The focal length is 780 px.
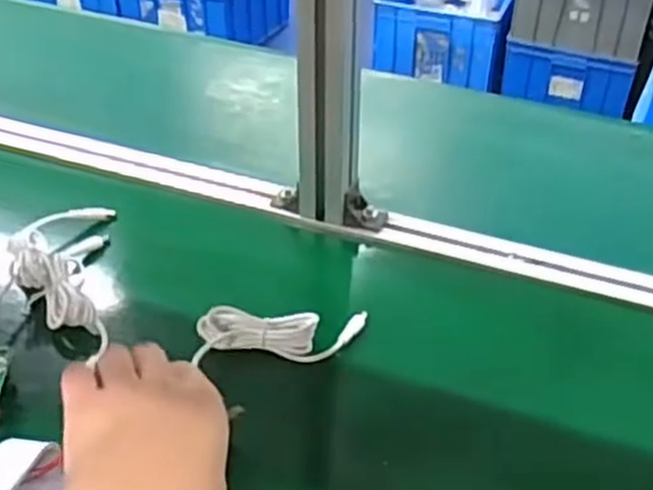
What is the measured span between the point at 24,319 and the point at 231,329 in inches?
6.37

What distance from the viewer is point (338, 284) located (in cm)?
71.0

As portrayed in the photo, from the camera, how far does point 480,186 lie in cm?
85.3

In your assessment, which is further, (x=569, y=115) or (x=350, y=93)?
(x=569, y=115)

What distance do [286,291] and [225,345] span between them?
0.572ft

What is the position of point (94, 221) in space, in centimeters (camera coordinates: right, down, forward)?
(-19.8, -2.0, 69.4)

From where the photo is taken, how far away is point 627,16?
2411 mm

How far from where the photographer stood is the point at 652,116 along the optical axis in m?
1.419

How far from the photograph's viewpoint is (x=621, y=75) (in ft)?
8.147

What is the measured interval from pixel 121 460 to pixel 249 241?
38.8 centimetres

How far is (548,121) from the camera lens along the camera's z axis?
88.8 cm

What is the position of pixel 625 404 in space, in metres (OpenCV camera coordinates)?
(0.252, 0.135, 0.638)

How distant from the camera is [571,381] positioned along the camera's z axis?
659mm

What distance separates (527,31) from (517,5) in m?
0.090

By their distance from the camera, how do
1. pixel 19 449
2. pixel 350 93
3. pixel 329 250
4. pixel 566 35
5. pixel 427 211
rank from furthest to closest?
pixel 566 35 → pixel 427 211 → pixel 329 250 → pixel 350 93 → pixel 19 449

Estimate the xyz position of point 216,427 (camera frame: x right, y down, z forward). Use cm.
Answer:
(-5.4, 9.1, 39.6)

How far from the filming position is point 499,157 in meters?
0.865

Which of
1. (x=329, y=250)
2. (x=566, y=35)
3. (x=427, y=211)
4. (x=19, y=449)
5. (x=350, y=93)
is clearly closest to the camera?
(x=19, y=449)

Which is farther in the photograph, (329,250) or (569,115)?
(569,115)

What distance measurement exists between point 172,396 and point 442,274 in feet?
1.086

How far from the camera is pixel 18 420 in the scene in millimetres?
520

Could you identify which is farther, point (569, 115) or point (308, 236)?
point (569, 115)

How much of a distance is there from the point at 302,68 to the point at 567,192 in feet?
1.206
